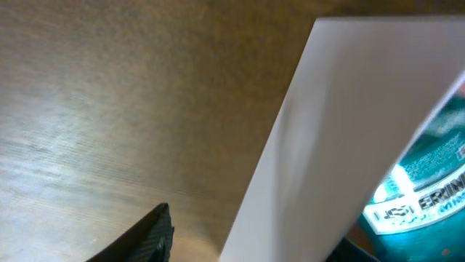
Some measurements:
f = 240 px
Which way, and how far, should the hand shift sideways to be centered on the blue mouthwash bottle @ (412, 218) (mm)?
Looks like 97 mm to the right.
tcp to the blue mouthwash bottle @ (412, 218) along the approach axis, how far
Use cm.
About 2.2 cm.
